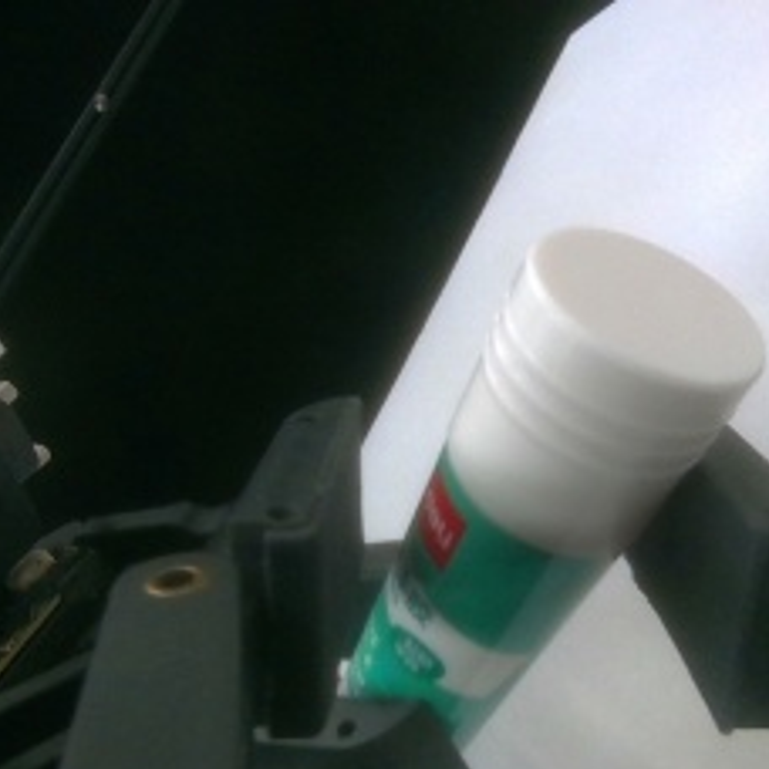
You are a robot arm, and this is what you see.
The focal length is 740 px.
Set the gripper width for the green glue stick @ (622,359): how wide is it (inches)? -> Close to 0.9 in.
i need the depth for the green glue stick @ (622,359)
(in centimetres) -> Roughly 6.6 cm.
